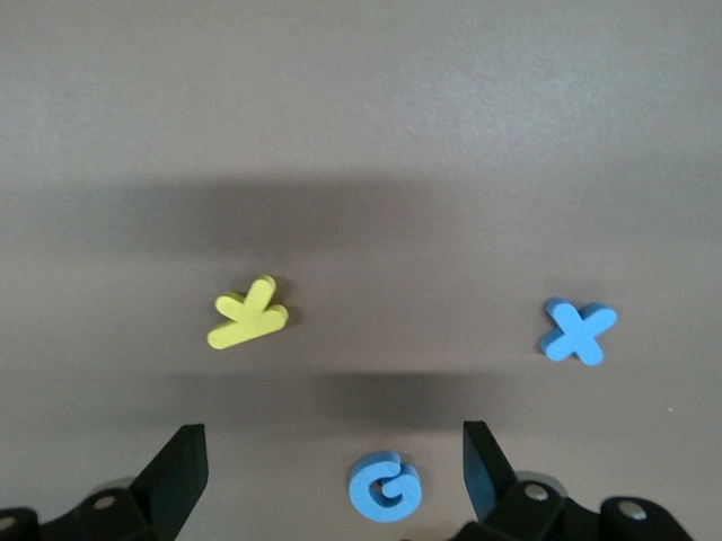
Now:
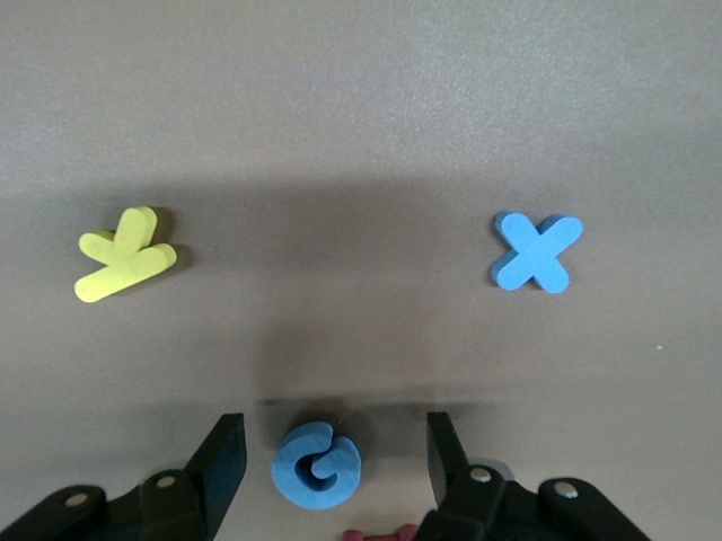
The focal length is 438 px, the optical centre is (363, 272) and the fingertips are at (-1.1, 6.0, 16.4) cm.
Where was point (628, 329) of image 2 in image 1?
[647, 395]
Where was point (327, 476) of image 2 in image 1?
[395, 495]
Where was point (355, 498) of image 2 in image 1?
[416, 514]
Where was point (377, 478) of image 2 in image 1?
[434, 499]
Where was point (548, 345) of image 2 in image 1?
[582, 403]
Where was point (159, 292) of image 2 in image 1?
[273, 344]
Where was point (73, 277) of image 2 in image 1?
[208, 329]
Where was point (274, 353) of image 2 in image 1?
[359, 395]
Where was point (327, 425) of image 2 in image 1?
[396, 454]
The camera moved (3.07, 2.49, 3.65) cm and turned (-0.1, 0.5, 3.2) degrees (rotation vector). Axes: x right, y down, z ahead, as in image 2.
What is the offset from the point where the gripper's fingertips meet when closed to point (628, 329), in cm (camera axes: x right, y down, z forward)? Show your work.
In image 1: (647, 395)
Lens distortion: small
With the camera's turn undone = (647, 395) rotated by (0.1, -0.5, -3.2) degrees = (648, 378)
Shift in y = 378 − 329 = 49 px
Pixels from centre = 378 − 272 = 106 px
Depth = (focal length × move down − pixels from centre × move ahead) / shift = (438 × 2.49 − 106 × 3.65) / 49 = (1090.62 − 386.9) / 49 = 703.72 / 49 = 14.4 cm
Right of the camera ≈ 8.9 cm
Down from the camera ≈ 1.9 cm
Offset = (right, down, depth) − fingertips = (8.9, 1.9, 14.4) − (-1.1, 6.0, 16.4) = (10.0, -4.1, -2.0) cm
Between the fingers? no
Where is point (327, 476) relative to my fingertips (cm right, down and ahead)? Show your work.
In image 1: (395, 495)
Lens distortion: small
With the camera's turn undone = (395, 495) rotated by (0.1, -0.5, -3.2) degrees = (403, 492)
Shift in x = 403 − 327 = 76 px
Pixels from centre = 403 − 363 = 40 px
Depth = (focal length × move right − pixels from centre × move ahead) / shift = (438 × 3.07 − 40 × 3.65) / 76 = (1344.66 − 146) / 76 = 1198.66 / 76 = 15.8 cm
Right of the camera = (x − centre x) × depth / focal length = (327 − 363) × 15.8 / 438 = -1.3 cm
Down from the camera = (y − centre y) × depth / focal length = (476 − 272) × 15.8 / 438 = 7.4 cm
Offset = (right, down, depth) − fingertips = (-1.3, 7.4, 15.8) − (-1.1, 6.0, 16.4) = (-0.2, 1.4, -0.6) cm
Between the fingers? maybe
